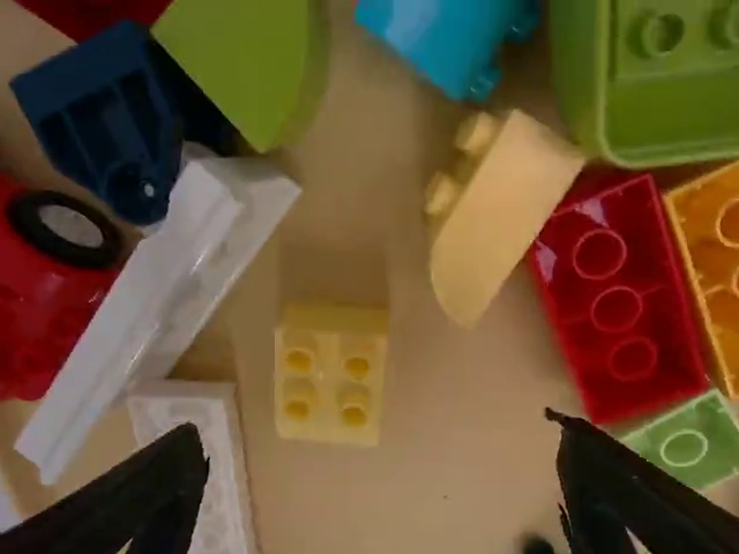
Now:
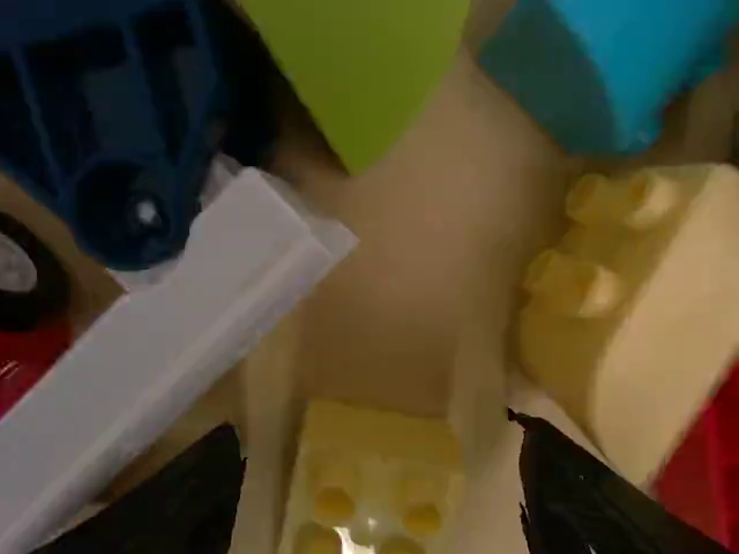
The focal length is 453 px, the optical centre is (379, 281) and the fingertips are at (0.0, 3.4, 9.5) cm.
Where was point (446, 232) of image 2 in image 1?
[367, 170]
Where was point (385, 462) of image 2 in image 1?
[330, 334]
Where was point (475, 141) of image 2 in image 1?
[374, 99]
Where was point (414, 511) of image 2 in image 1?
[353, 364]
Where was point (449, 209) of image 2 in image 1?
[366, 153]
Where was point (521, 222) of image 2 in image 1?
[421, 154]
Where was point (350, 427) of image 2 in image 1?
[311, 316]
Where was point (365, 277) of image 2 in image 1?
[315, 212]
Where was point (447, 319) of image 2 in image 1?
[378, 233]
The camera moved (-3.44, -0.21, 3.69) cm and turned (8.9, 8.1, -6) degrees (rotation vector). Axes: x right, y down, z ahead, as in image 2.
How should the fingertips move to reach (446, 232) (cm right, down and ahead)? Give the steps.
Same point in image 1: (367, 170)
Lens distortion: small
Without the rotation = (367, 170) rotated by (-8.9, -8.1, 6) degrees = (311, 238)
Shift in x = 311 - 446 = -135 px
Pixels from centre = 311 - 379 = -68 px
Depth = (focal length * move right - pixels from centre * move ahead) / shift = (453 * (-3.44) - (-68) * 3.69) / (-135) = (-1558.32 - (-250.92)) / (-135) = -1307.4 / (-135) = 9.7 cm
Right of the camera = (x - centre x) * depth / focal length = (446 - 379) * 9.7 / 453 = 1.4 cm
Down from the camera = (y - centre y) * depth / focal length = (232 - 281) * 9.7 / 453 = -1.0 cm
From the fingertips = (right, down, depth) - fingertips = (1.4, -1.0, 9.7) - (0.0, 3.4, 9.5) = (1.4, -4.4, 0.2) cm
If I closed now, would that point be between the fingertips? no
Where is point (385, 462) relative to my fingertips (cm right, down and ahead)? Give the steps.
Same point in image 1: (330, 334)
Lens distortion: small
Without the rotation = (330, 334) rotated by (-8.9, -8.1, 6) degrees = (252, 400)
Shift in x = 252 - 385 = -133 px
Pixels from centre = 252 - 379 = -127 px
Depth = (focal length * move right - pixels from centre * move ahead) / shift = (453 * (-3.44) - (-127) * 3.69) / (-133) = (-1558.32 - (-468.63)) / (-133) = -1089.69 / (-133) = 8.2 cm
Right of the camera = (x - centre x) * depth / focal length = (385 - 379) * 8.2 / 453 = 0.1 cm
Down from the camera = (y - centre y) * depth / focal length = (462 - 281) * 8.2 / 453 = 3.3 cm
From the fingertips = (right, down, depth) - fingertips = (0.1, 3.3, 8.2) - (0.0, 3.4, 9.5) = (0.1, -0.1, -1.3) cm
If I closed now, would that point be between the fingertips? yes
